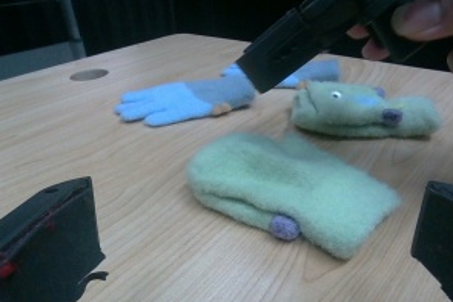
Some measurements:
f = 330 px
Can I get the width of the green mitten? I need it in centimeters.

10.7 centimeters

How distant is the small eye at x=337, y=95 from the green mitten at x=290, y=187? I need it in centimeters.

13.8 centimeters

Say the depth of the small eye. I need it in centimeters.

28.5 centimeters

